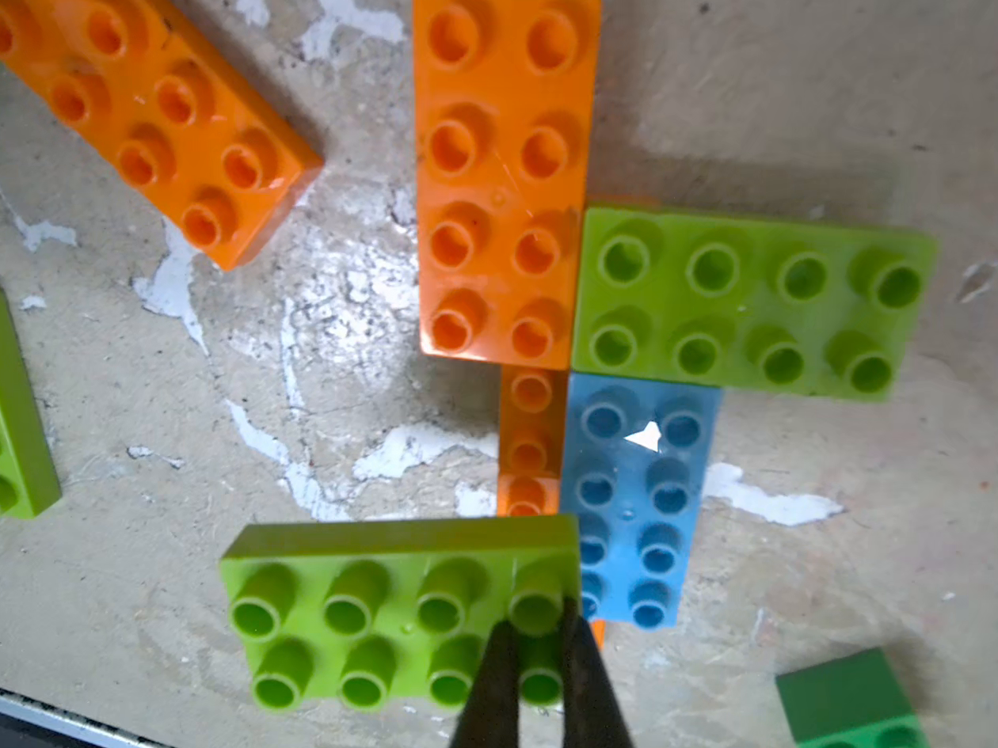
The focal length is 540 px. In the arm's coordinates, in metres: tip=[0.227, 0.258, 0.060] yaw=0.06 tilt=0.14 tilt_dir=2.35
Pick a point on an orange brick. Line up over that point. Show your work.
Orange brick: pixel (507, 176)
Spot straight below the gripper: (552, 510)
Gap right in the picture ~ -0.009 m
Gap up in the picture ~ 0.074 m
Picture right, in the arm's axes = (cos(yaw), sin(yaw)) = (cos(0.06), sin(0.06)) = (0.998, 0.060)
Picture up, in the arm's axes = (-sin(yaw), cos(yaw)) = (-0.060, 0.998)
Move = gap right * picture right + gap up * picture up = -0.009 * (0.998, 0.060) + 0.074 * (-0.060, 0.998) = (-0.013, 0.073) m
Goal = tip + move = (0.227, 0.258) + (-0.013, 0.073) = (0.214, 0.331) m
Distance to move = sqrt((-0.013)**2 + 0.073**2) = 0.074 m
Already lined up (within 0.02 m)? 0.074 >= 0.02, so no
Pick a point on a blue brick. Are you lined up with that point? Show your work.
Blue brick: pixel (638, 507)
Spot straight below the gripper: (552, 510)
Gap right in the picture ~ 0.020 m
Gap up in the picture ~ 0.006 m
Picture right, in the arm's axes = (cos(yaw), sin(yaw)) = (cos(0.06), sin(0.06)) = (0.998, 0.060)
Picture up, in the arm's axes = (-sin(yaw), cos(yaw)) = (-0.060, 0.998)
Move = gap right * picture right + gap up * picture up = 0.020 * (0.998, 0.060) + 0.006 * (-0.060, 0.998) = (0.020, 0.007) m
Goal = tip + move = (0.227, 0.258) + (0.020, 0.007) = (0.247, 0.265) m
Distance to move = sqrt(0.020**2 + 0.007**2) = 0.021 m
Lined up (within 0.02 m)? 0.021 >= 0.02, so no
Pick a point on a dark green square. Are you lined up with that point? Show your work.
Dark green square: pixel (855, 729)
Spot straight below the gripper: (552, 510)
Gap right in the picture ~ 0.083 m
Gap up in the picture ~ -0.058 m
Picture right, in the arm's axes = (cos(yaw), sin(yaw)) = (cos(0.06), sin(0.06)) = (0.998, 0.060)
Picture up, in the arm's axes = (-sin(yaw), cos(yaw)) = (-0.060, 0.998)
Move = gap right * picture right + gap up * picture up = 0.083 * (0.998, 0.060) + (-0.058) * (-0.060, 0.998) = (0.086, -0.053) m
Goal = tip + move = (0.227, 0.258) + (0.086, -0.053) = (0.313, 0.205) m
Distance to move = sqrt(0.086**2 + (-0.053)**2) = 0.101 m
Lined up (within 0.02 m)? 0.101 >= 0.02, so no
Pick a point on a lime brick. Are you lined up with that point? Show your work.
Lime brick: pixel (752, 301)
Spot straight below the gripper: (552, 510)
Gap right in the picture ~ 0.038 m
Gap up in the picture ~ 0.053 m
Picture right, in the arm's axes = (cos(yaw), sin(yaw)) = (cos(0.06), sin(0.06)) = (0.998, 0.060)
Picture up, in the arm's axes = (-sin(yaw), cos(yaw)) = (-0.060, 0.998)
Move = gap right * picture right + gap up * picture up = 0.038 * (0.998, 0.060) + 0.053 * (-0.060, 0.998) = (0.035, 0.055) m
Goal = tip + move = (0.227, 0.258) + (0.035, 0.055) = (0.262, 0.313) m
Distance to move = sqrt(0.035**2 + 0.055**2) = 0.065 m
Lined up (within 0.02 m)? 0.065 >= 0.02, so no
